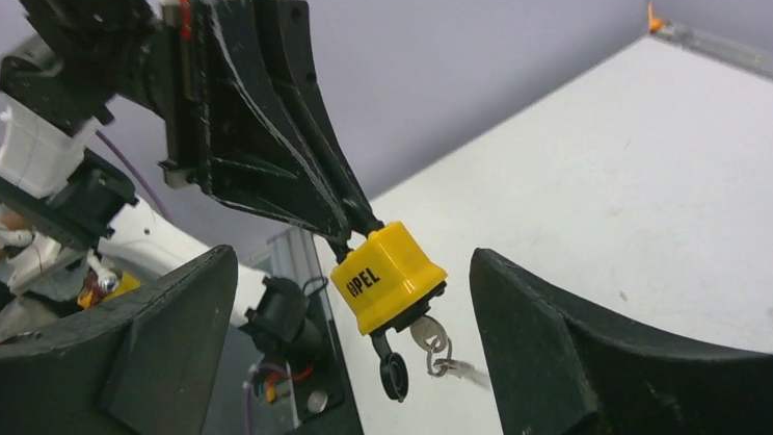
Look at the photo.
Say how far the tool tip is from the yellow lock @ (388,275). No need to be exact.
~5 cm.
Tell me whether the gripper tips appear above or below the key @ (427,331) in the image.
Above.
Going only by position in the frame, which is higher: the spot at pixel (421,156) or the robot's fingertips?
The spot at pixel (421,156).
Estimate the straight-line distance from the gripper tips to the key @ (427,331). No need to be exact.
~8 cm.
